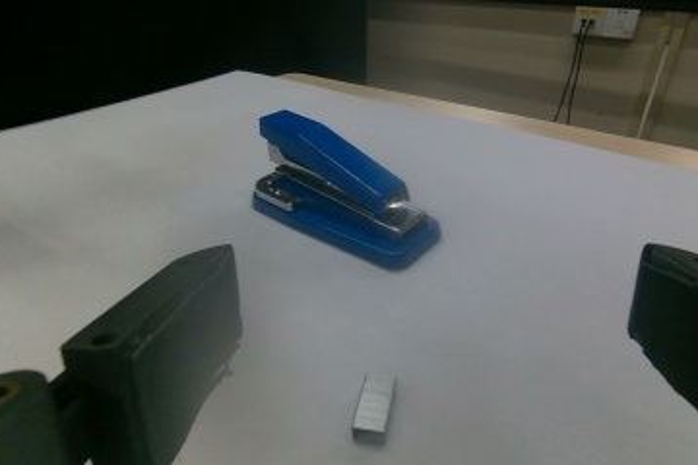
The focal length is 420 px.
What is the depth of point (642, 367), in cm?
18.0
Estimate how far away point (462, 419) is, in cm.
16.2
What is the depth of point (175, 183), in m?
0.331
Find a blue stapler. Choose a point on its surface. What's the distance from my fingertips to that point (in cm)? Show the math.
Where the fingertips would meet: at (430, 256), depth ≈ 11.2 cm
Blue stapler: at (330, 192), depth ≈ 26.5 cm
Forward = object depth - fingertip depth = 26.5 - 11.2 = 15.3 cm
Right of the fingertips ≈ -5.0 cm
Down from the fingertips ≈ -3.1 cm
Distance = √(forward² + right² + down²) = √(15.3² + (-5.0)² + (-3.1)²) = 16.4 cm
